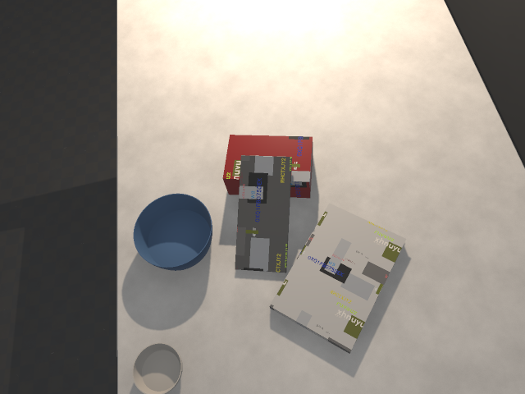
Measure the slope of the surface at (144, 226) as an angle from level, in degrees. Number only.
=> 77
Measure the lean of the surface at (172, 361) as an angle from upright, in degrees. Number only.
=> 89
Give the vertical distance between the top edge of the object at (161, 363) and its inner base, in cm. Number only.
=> 2
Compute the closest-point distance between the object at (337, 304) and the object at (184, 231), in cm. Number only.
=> 12
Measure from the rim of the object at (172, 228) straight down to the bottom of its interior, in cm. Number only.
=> 4
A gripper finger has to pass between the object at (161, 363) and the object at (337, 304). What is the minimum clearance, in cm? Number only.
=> 14
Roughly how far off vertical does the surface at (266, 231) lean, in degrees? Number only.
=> 67
